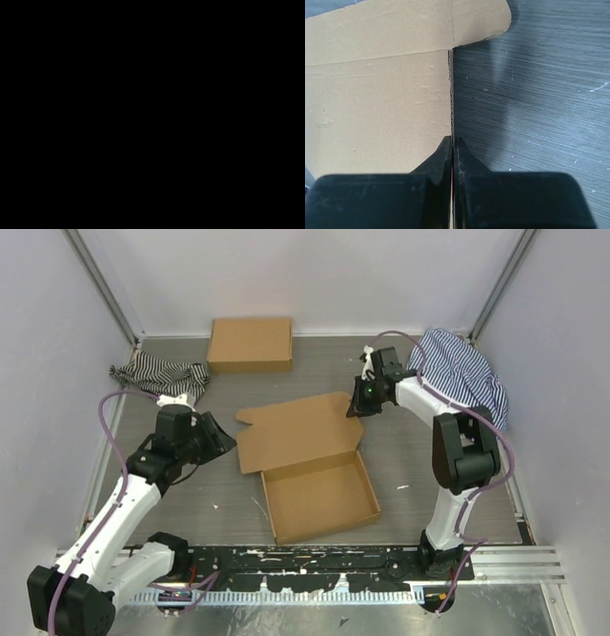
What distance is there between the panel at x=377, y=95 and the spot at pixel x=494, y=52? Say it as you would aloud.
six inches
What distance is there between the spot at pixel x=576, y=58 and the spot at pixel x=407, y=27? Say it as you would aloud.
six inches
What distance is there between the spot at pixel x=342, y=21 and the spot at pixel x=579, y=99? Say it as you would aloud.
ten inches
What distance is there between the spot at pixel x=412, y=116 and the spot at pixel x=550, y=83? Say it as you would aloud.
six inches
